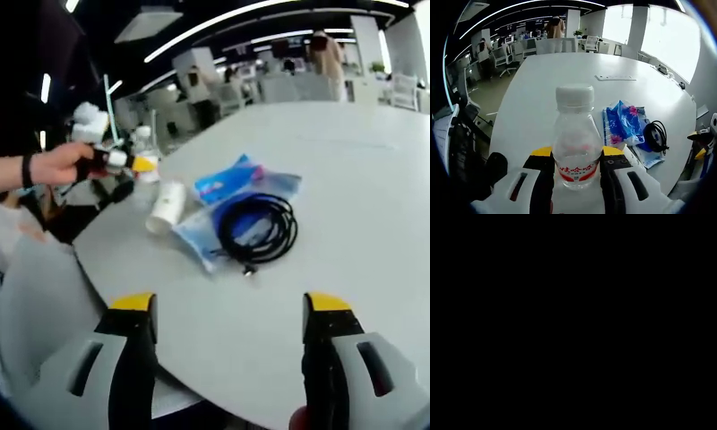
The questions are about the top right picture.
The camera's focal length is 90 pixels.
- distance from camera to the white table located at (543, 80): 16 inches.
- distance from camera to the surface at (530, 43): 70 inches.
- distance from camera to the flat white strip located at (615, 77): 19 inches.
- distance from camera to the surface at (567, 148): 3 inches.
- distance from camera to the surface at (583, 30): 164 inches.
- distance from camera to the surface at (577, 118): 3 inches.
